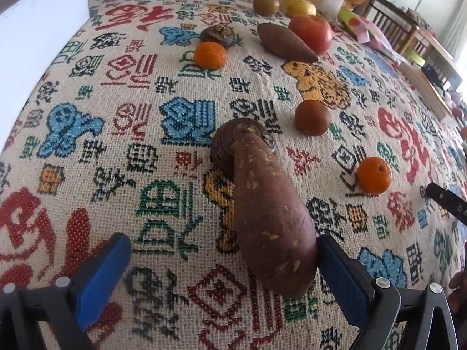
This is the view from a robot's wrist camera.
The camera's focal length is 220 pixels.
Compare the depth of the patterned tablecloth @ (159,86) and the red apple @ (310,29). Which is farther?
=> The red apple is deeper.
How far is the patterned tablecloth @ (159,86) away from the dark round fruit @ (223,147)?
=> Around 9.6 centimetres, point to point.
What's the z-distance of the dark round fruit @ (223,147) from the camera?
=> Estimated at 13.3 centimetres.
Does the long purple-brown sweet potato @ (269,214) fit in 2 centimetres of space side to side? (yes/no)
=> no
